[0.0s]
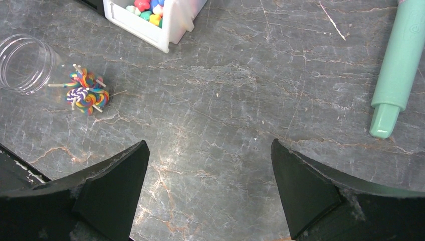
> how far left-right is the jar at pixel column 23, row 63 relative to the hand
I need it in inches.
left 7.6
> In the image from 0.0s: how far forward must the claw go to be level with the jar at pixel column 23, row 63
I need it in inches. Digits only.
4.1
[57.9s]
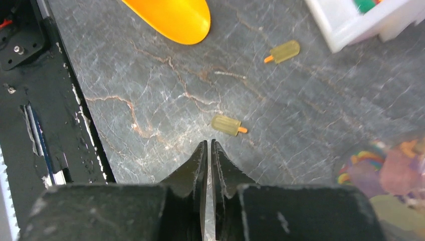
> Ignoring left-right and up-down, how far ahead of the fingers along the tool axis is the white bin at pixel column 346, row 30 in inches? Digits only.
3.1
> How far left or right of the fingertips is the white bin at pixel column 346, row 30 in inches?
right 4.2
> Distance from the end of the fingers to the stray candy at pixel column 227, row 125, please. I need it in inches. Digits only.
2.6
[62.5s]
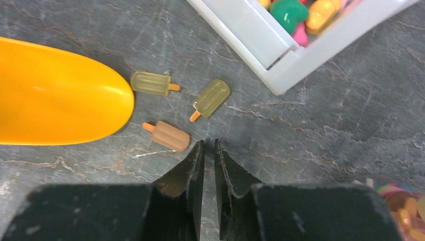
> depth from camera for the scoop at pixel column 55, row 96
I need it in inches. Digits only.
5.8
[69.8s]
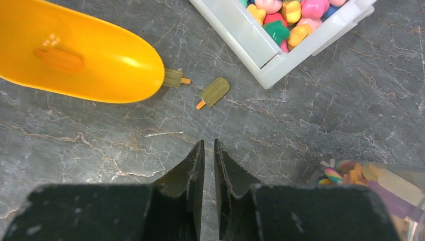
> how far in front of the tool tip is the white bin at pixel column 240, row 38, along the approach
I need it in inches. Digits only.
2.8
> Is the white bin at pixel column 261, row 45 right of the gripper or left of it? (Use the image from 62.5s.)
right
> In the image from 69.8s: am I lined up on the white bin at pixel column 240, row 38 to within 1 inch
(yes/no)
No.
